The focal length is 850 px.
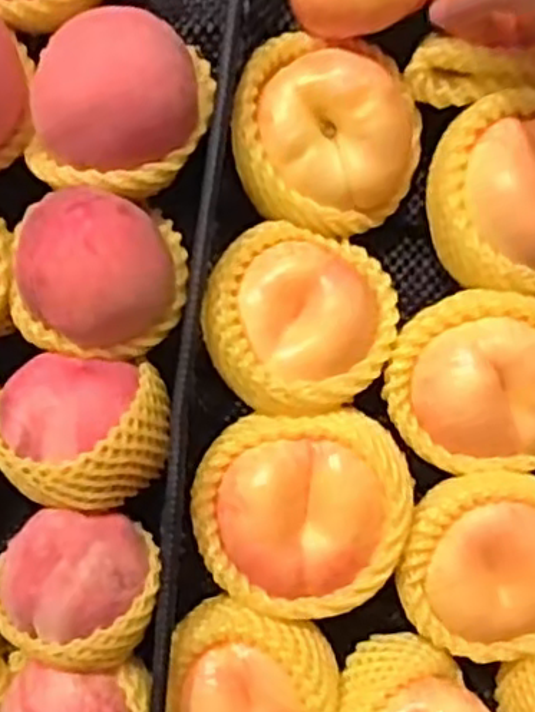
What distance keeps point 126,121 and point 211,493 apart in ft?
0.64

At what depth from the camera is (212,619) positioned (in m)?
0.44

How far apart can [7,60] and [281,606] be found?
0.33 m

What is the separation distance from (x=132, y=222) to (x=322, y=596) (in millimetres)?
218

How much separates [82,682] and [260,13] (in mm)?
387

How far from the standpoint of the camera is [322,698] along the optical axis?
435mm

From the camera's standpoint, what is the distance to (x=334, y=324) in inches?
17.70

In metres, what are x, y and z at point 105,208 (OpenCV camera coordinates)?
(-0.082, -0.074, 0.434)

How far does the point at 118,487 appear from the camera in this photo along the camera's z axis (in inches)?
17.64

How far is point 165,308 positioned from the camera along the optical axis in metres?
0.46

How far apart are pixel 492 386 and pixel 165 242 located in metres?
0.19

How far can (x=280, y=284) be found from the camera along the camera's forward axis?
0.45 m

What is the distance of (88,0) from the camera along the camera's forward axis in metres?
0.48

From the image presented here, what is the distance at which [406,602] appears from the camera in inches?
18.04

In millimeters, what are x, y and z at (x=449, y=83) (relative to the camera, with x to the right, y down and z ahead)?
(94, -141, 467)

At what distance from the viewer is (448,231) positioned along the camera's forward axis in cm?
46.3

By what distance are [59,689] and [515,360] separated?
0.29 metres

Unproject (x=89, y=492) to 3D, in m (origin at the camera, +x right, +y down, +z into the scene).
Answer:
(-0.094, 0.072, 0.442)
